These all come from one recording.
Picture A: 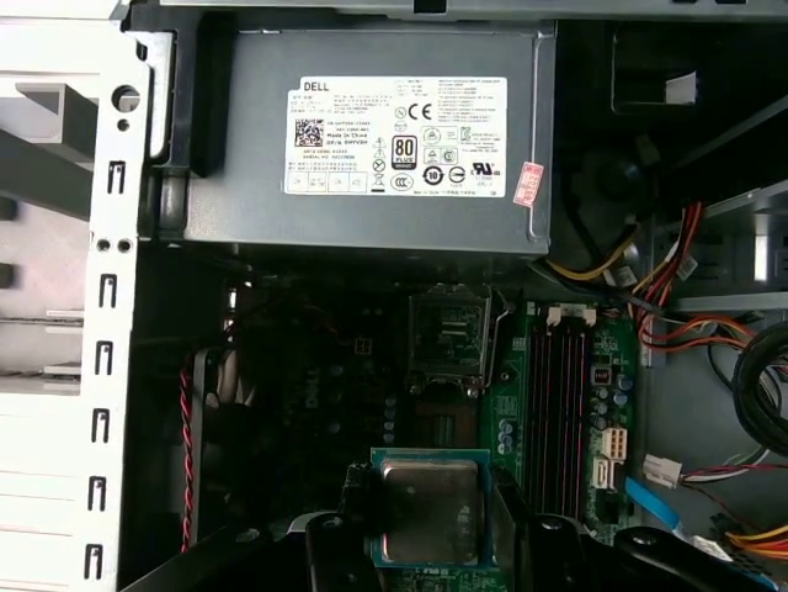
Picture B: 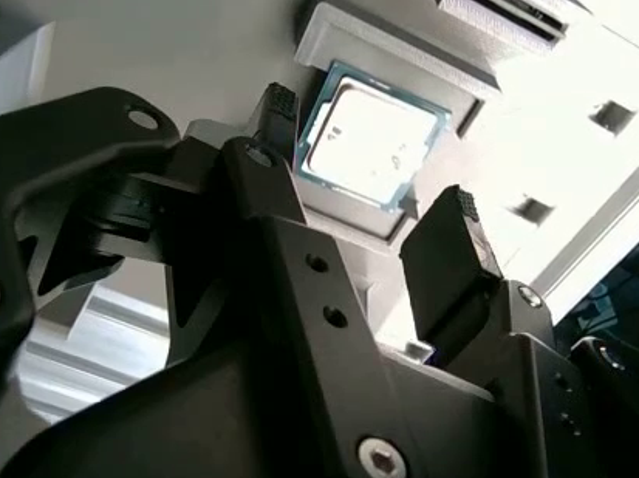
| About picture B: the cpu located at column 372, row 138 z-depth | 181 mm |
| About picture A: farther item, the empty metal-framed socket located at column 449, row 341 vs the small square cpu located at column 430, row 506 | the empty metal-framed socket |
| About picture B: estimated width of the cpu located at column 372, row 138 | 37 mm |
